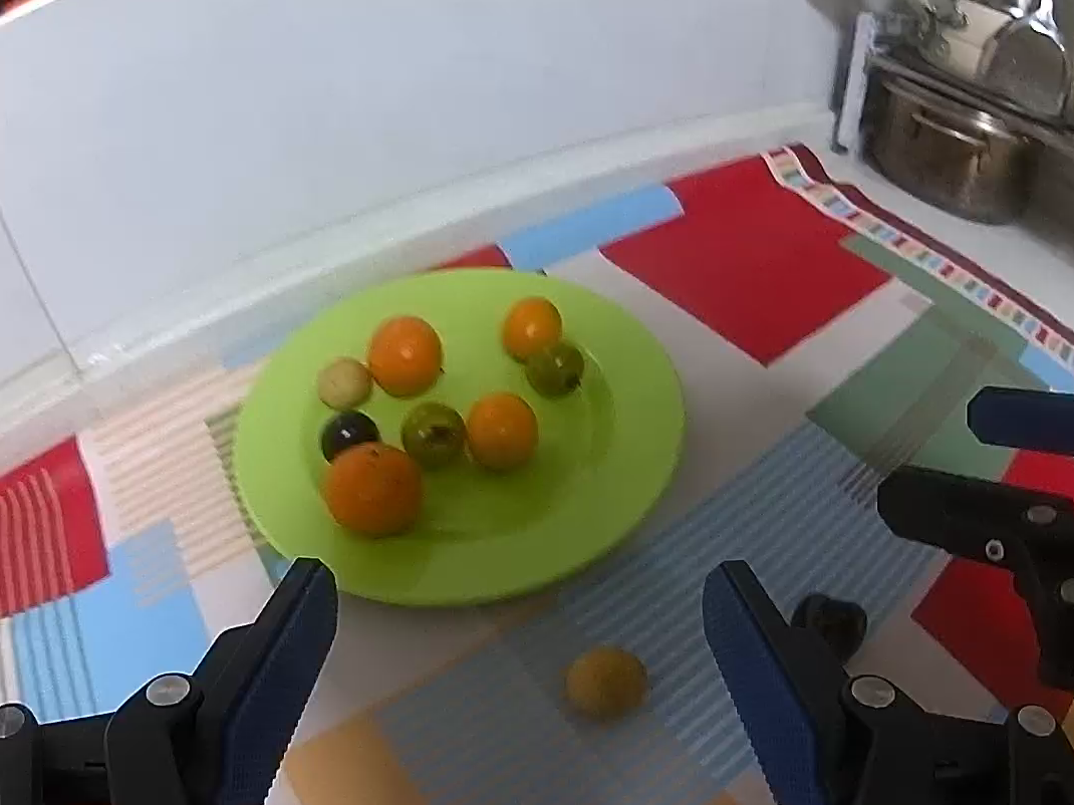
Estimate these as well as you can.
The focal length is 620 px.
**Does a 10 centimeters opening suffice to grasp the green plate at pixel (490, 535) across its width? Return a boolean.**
False

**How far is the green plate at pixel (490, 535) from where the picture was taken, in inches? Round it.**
Close to 10 inches.

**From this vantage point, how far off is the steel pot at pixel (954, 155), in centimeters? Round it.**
Its depth is about 44 centimeters.

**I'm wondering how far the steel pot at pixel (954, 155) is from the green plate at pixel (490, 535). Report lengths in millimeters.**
Roughly 543 millimeters.

